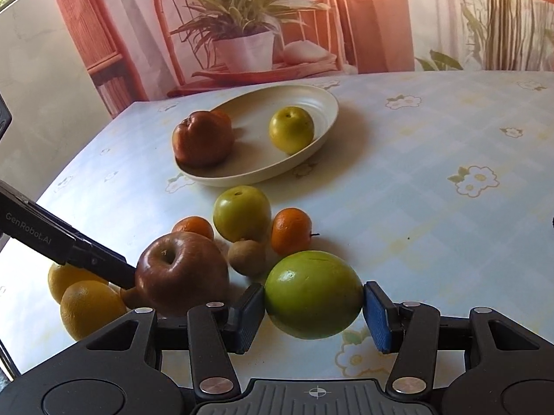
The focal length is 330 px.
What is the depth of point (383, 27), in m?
0.511
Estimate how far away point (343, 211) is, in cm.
26.8
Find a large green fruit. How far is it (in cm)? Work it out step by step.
Pixel: (312, 289)
Endpoints: (314, 251), (314, 339)
Span in pixels = 339 − 251 = 88 px
Real span ≈ 3.7 cm
Depth = focal length × real span ÷ span in pixels = 330 × 3.7 ÷ 88 = 13.9 cm
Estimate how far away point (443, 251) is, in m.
0.219
